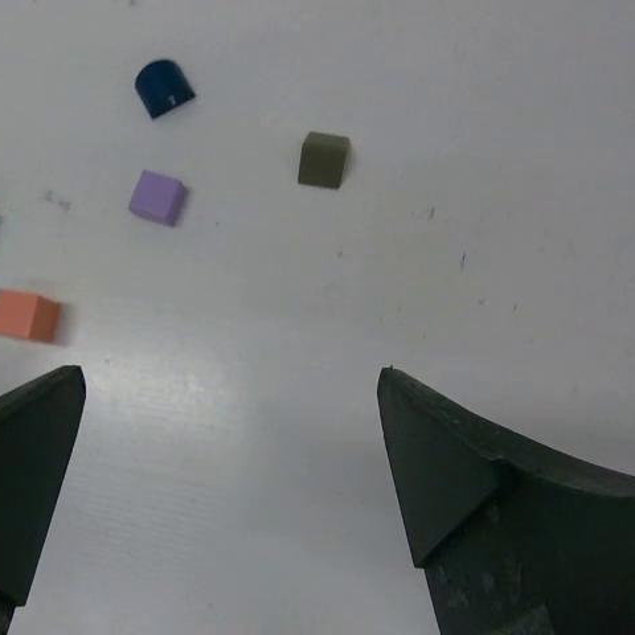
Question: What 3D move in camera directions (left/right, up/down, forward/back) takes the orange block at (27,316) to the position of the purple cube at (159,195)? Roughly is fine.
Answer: right by 8 cm, up by 8 cm, forward by 2 cm

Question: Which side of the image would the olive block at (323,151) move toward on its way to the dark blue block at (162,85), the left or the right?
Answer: left

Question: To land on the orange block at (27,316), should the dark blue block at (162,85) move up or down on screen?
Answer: down

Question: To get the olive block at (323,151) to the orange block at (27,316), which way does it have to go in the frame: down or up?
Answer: down

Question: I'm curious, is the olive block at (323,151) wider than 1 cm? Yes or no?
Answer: yes

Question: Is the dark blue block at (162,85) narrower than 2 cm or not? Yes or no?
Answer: no

